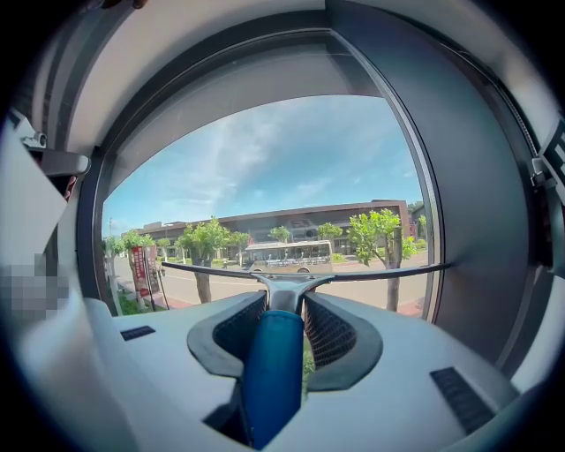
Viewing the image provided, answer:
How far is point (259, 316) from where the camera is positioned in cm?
8.5

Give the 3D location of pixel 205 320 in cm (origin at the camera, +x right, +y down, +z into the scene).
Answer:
(-4.0, 4.4, 5.1)

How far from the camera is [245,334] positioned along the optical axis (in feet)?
0.234

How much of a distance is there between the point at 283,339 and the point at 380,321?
0.060m

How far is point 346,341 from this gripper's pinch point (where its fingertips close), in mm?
65

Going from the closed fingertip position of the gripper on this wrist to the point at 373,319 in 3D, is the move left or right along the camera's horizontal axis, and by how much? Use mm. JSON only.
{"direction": "right", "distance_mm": 52}

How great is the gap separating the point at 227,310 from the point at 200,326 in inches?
0.68

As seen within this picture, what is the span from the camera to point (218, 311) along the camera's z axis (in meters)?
0.060

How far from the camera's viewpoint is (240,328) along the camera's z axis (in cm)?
6.5

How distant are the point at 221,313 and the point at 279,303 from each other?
4.5 cm

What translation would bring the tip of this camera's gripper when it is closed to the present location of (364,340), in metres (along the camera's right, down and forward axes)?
(0.039, -0.006, -0.065)

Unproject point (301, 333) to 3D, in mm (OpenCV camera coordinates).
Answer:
(10, 74, 80)

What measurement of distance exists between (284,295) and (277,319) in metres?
0.019

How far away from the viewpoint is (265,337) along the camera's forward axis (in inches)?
2.90

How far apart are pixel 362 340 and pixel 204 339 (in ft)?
0.214

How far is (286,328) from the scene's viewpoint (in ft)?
0.252

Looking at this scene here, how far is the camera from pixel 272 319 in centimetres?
8.0

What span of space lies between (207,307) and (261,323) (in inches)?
1.55

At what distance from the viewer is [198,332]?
4.2 centimetres

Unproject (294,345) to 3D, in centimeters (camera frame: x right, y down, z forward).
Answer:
(0.5, 7.7, 7.1)

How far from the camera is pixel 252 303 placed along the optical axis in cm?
7.6
